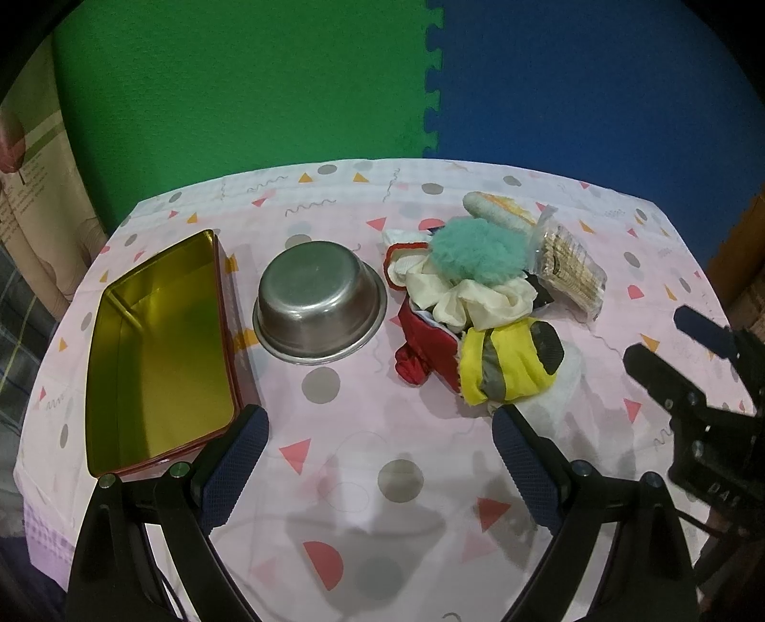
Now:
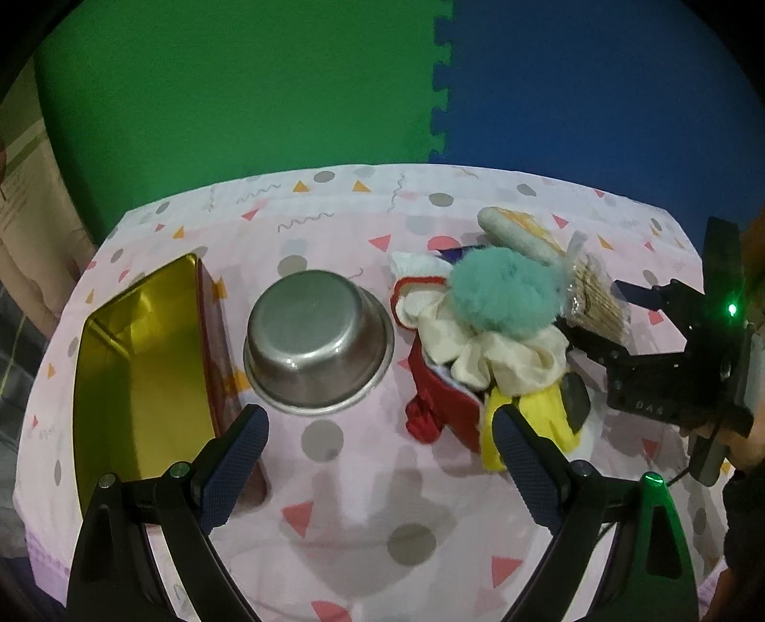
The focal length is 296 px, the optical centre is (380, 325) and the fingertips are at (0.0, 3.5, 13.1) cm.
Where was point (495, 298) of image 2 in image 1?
[468, 251]
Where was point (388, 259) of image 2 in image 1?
[383, 235]
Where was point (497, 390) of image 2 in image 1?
[473, 328]
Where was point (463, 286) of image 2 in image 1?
[440, 244]
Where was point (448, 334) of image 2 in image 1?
[431, 285]
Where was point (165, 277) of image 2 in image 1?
[183, 251]
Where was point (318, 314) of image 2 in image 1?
[320, 275]
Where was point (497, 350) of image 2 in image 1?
[470, 292]
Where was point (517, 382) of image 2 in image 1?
[488, 317]
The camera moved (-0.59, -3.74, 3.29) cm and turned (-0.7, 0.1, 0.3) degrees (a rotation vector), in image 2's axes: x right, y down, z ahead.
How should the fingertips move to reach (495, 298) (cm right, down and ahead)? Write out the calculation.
Same point in image 1: (468, 251)
Lens distortion: too large to triangulate
Depth by eye ≈ 15.3 cm
Right of the camera ≈ 6.3 cm
Down from the camera ≈ -1.4 cm
Offset = (right, down, depth) − fingertips = (6.3, -1.4, 15.3) − (0.0, 3.5, 13.1) = (6.3, -4.9, 2.2) cm
Between the fingers? no
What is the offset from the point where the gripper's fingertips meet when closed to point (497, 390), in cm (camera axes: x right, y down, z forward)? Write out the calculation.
Same point in image 1: (473, 328)
Lens distortion: too large to triangulate
Depth by eye ≈ 15.4 cm
Right of the camera ≈ 6.6 cm
Down from the camera ≈ 3.7 cm
Offset = (right, down, depth) − fingertips = (6.6, 3.7, 15.4) − (0.0, 3.5, 13.1) = (6.6, 0.2, 2.3) cm
Between the fingers? no
